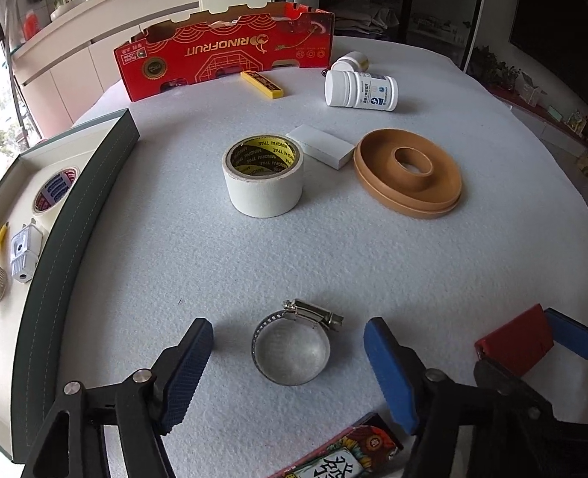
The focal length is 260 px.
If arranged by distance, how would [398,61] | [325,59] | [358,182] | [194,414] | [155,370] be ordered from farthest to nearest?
1. [398,61]
2. [325,59]
3. [358,182]
4. [194,414]
5. [155,370]

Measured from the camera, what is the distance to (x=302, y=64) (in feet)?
1.015

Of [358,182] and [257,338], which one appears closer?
[257,338]

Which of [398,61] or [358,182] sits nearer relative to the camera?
[358,182]

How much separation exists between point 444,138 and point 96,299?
0.319 m

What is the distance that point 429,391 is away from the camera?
0.211 feet

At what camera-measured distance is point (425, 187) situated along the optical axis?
16.7cm

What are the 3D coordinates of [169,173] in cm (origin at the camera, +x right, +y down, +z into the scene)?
(-9.5, -5.2, 18.2)

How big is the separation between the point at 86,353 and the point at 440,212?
0.231m

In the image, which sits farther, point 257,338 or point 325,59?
point 325,59

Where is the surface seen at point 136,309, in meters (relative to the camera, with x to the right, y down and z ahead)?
(-0.085, 0.037, 0.120)

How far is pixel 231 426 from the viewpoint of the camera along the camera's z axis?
9.1 cm

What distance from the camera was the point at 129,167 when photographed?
18.9 centimetres

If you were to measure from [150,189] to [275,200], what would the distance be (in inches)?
3.97

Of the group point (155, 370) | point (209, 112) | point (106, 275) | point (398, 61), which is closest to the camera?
point (155, 370)

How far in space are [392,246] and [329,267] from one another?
4.1cm

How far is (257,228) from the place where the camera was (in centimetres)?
15.1

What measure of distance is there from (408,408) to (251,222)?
12.6 centimetres

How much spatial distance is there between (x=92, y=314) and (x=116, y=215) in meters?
0.075

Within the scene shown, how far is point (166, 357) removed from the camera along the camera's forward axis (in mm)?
78

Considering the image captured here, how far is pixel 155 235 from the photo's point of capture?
148 millimetres

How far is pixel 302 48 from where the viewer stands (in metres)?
0.288

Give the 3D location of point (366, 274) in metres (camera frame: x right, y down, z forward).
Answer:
(0.039, 0.019, 0.135)
